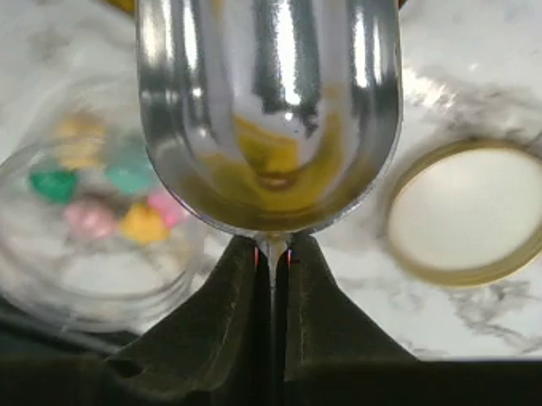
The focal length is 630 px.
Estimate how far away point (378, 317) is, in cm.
34.9
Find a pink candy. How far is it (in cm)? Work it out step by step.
Location: (93, 220)
Edge pixels: (66, 219), (115, 219)
Span in the image = 115 - 66 = 49 px
True span ≈ 2.4 cm
Distance = focal length * true span / span in the image = 630 * 2.4 / 49 = 30.9 cm
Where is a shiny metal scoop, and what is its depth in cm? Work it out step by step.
Location: (270, 11)
Edge pixels: (138, 13), (396, 2)
Span in the image = sqrt((396 - 138)^2 + (13 - 2)^2) = 258 px
True span ≈ 5.6 cm
Distance = focal length * true span / span in the image = 630 * 5.6 / 258 = 13.7 cm
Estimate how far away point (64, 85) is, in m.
0.260
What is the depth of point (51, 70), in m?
0.256
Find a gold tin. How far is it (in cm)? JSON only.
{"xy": [485, 274], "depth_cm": 32.7}
